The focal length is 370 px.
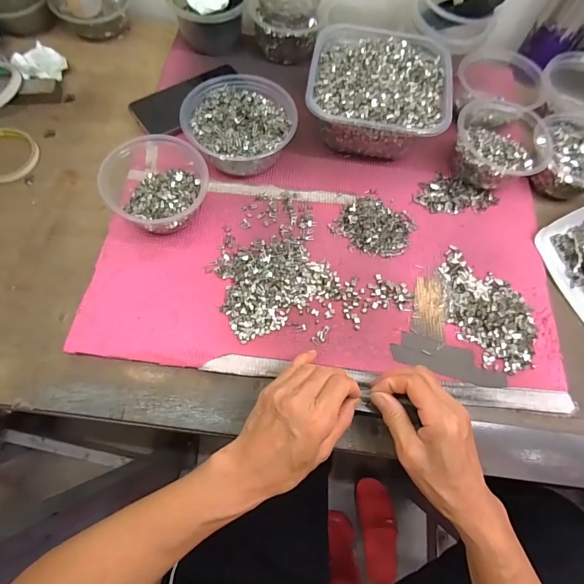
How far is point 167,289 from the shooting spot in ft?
1.354

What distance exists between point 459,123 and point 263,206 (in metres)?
0.258

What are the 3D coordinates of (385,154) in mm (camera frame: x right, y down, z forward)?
(121, -178, 479)

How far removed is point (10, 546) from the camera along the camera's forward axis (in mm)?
469

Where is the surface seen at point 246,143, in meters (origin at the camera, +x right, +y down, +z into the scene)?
(-0.054, -0.176, 0.437)

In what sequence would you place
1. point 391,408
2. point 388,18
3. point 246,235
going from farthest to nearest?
point 388,18 → point 246,235 → point 391,408

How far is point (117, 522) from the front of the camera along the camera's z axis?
0.294 metres

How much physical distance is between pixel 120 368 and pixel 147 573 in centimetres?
18.3

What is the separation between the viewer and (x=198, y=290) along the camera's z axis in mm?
412

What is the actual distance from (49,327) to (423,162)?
1.637ft

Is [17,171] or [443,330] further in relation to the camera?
[17,171]

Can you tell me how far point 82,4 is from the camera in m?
0.518

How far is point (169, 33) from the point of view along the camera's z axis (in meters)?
0.590

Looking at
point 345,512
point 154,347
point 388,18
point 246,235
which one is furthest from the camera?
point 345,512

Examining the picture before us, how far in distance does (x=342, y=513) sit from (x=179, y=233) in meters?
0.848

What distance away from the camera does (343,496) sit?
95.5 cm

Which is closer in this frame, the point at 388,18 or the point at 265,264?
the point at 265,264

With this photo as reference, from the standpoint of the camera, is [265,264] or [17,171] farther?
[17,171]

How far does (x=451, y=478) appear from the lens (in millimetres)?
288

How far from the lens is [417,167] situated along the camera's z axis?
0.498 meters

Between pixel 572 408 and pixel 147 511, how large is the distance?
16.43 inches

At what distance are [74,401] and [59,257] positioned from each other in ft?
0.544

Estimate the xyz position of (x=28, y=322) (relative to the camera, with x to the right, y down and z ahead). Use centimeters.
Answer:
(-28.3, 3.3, 39.7)
